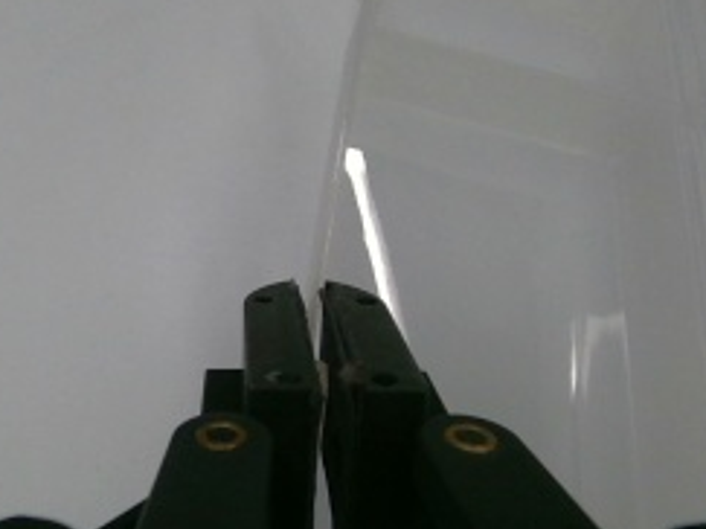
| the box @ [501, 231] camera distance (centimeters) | 17 |
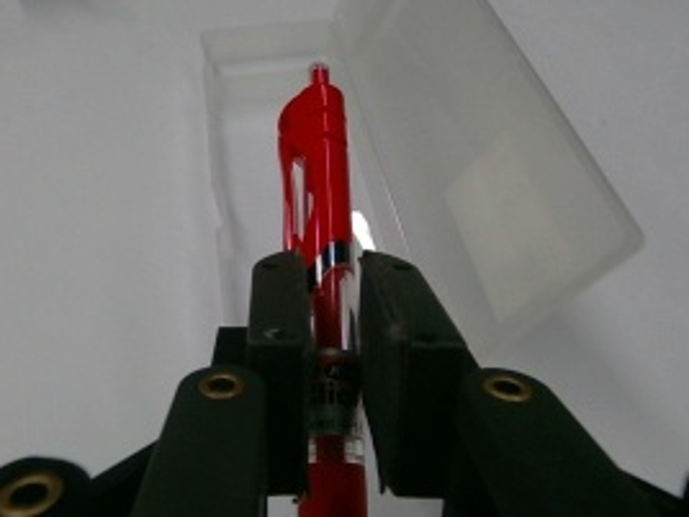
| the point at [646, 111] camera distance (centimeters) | 30 |
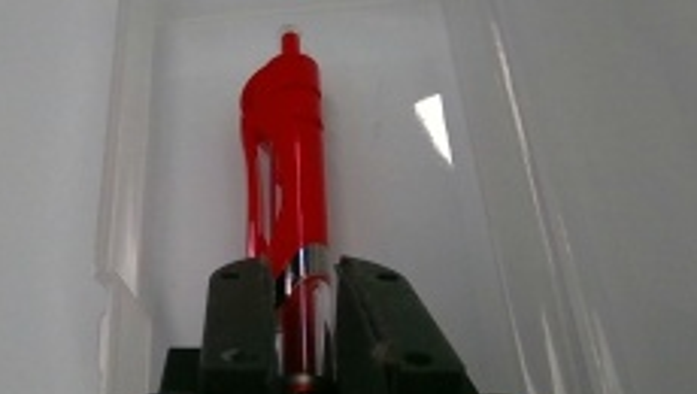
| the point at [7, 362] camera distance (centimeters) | 11 |
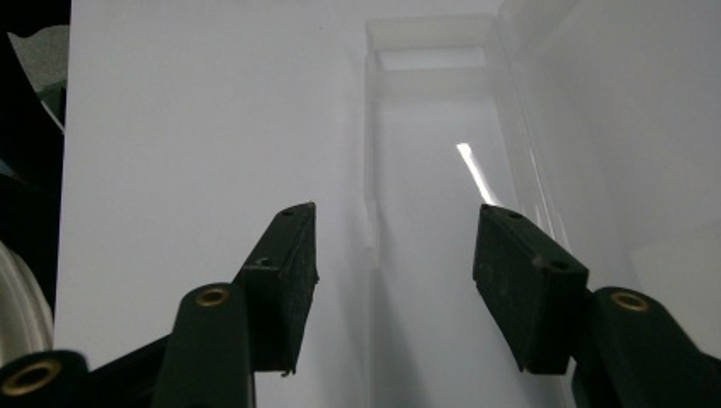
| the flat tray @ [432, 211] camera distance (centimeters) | 17 |
